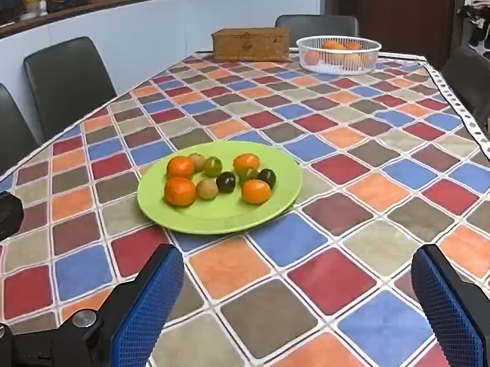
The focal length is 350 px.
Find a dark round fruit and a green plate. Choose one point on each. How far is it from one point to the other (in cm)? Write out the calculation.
Dark round fruit: at (228, 180), depth ≈ 44.3 cm
Green plate: at (228, 213), depth ≈ 41.3 cm
Gap in the image plane ≈ 3.8 cm
Depth gap = 44.3 − 41.3 = 3.0 cm
Straight-line distance = √(gap in the image plane² + depth gap²) = √(3.8² + 3.0²) = 4.8 cm
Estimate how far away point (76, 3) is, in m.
1.431
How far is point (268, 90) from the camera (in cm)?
84.7
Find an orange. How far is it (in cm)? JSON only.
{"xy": [177, 190], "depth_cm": 40.4}
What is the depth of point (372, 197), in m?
0.450
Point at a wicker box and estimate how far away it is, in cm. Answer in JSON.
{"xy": [234, 45], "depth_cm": 110.9}
